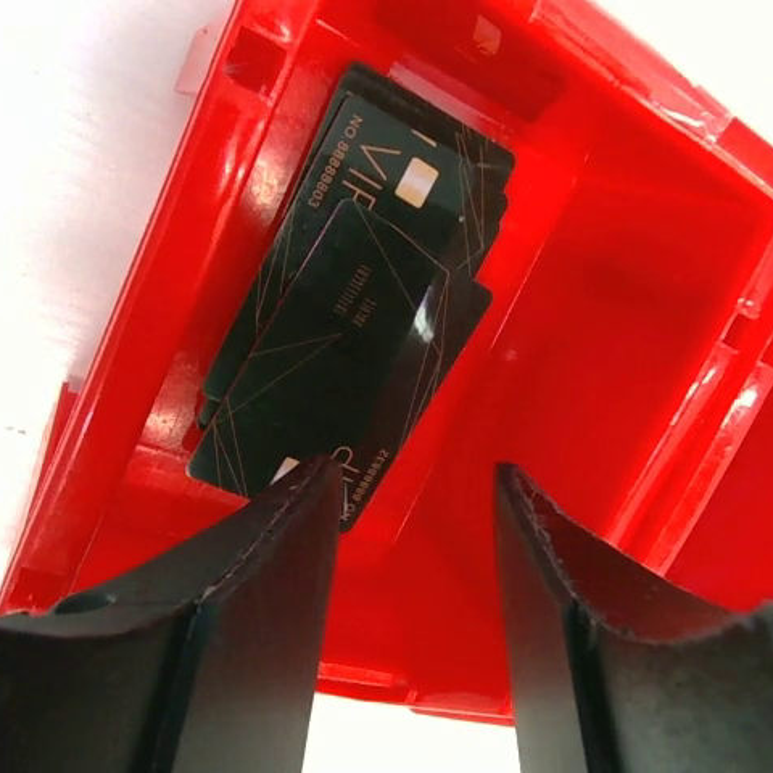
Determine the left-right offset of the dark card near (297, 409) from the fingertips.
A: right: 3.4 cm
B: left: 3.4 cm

B

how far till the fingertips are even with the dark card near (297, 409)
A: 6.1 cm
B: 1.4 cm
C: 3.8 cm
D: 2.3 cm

C

